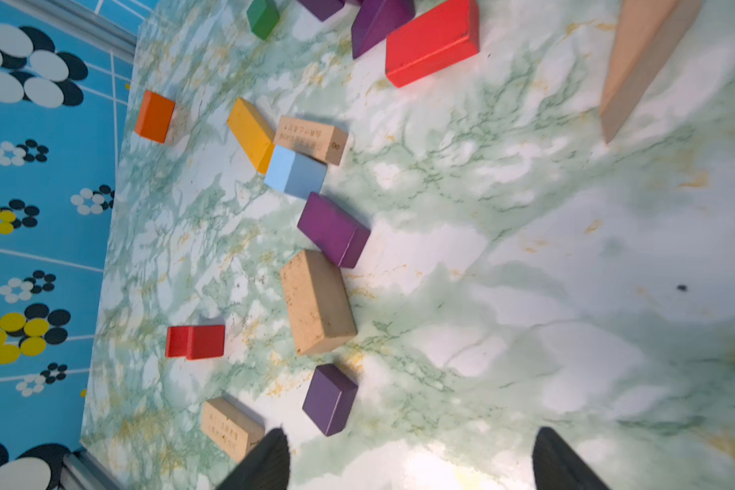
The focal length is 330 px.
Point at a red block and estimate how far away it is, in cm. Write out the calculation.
Location: (437, 40)
Edge pixels: (385, 67), (478, 18)
Span in pixels = sqrt((478 - 385)**2 + (67 - 18)**2) = 105 px
Physical span ~ 6.1 cm
Distance from the camera = focal length * physical span / span in pixels = 330 * 6.1 / 105 = 19.2 cm
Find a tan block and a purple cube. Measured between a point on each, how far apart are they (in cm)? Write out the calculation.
Tan block: pixel (314, 293), depth ~ 20.9 cm
Purple cube: pixel (331, 394), depth ~ 20.8 cm
Difference across the image ~ 6.0 cm
Depth difference = 20.9 - 20.8 = 0.1 cm
Total distance = sqrt(difference across the image**2 + depth difference**2) = sqrt(6.0**2 + 0.1**2) = 6.0 cm
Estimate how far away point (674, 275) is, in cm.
13.3
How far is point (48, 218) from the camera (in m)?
0.558
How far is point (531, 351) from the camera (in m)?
0.159
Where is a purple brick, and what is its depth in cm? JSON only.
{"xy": [388, 10], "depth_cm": 22.3}
